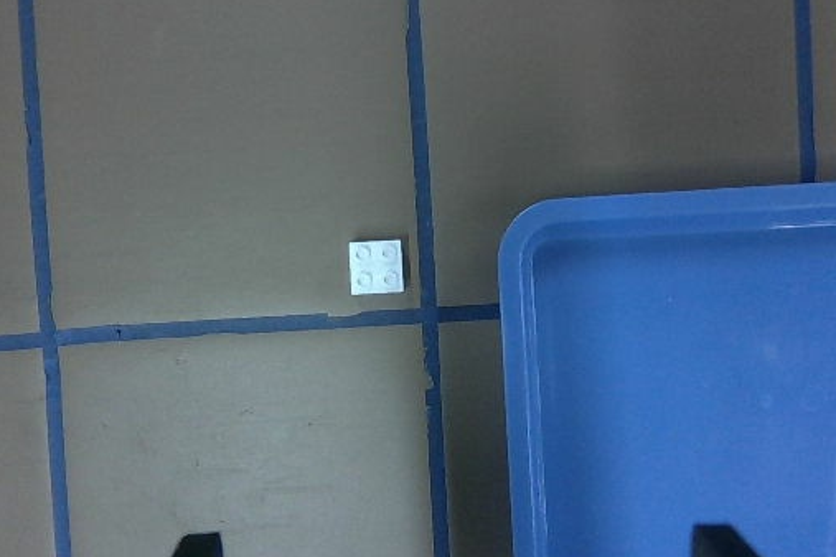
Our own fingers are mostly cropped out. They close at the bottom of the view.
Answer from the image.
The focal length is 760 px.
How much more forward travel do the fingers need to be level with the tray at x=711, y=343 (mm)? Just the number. 320
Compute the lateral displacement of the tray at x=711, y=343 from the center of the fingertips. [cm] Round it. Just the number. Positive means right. +19
